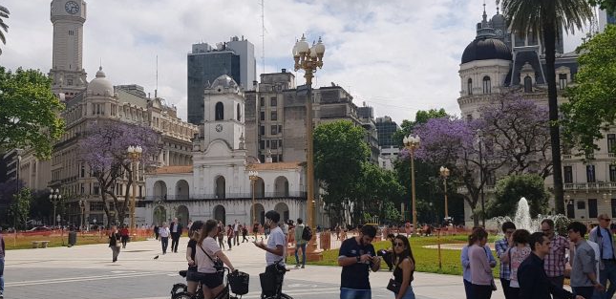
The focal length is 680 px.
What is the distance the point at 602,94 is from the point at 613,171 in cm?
4759

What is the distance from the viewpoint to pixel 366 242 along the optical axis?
28.2 ft

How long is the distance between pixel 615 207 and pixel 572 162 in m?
6.44

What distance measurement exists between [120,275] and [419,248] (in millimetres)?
15468

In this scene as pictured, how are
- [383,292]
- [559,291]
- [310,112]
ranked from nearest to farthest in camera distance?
[559,291]
[383,292]
[310,112]

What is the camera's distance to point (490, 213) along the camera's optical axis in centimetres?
4778

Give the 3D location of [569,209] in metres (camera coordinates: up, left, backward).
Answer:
(-6.53, -28.44, -74.28)

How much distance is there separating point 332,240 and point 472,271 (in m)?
41.5

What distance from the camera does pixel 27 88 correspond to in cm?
5435

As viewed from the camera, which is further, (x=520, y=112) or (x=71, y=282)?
(x=520, y=112)

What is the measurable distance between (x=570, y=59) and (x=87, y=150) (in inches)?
2119

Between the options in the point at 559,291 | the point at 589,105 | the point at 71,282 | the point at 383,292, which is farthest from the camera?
the point at 589,105

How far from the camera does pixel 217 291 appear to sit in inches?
408

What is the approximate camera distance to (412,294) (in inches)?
338

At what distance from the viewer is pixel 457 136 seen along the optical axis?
57602 millimetres

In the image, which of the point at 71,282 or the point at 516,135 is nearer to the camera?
the point at 71,282

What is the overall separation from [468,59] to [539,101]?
9.29m

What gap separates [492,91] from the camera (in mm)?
76050

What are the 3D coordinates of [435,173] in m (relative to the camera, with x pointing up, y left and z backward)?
(-2.62, -14.08, -75.17)

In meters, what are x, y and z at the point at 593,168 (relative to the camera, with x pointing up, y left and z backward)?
(-2.06, -30.90, -73.91)

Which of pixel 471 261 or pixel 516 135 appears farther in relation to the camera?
pixel 516 135

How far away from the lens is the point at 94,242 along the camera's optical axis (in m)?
48.6

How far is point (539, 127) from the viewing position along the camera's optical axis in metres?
53.0
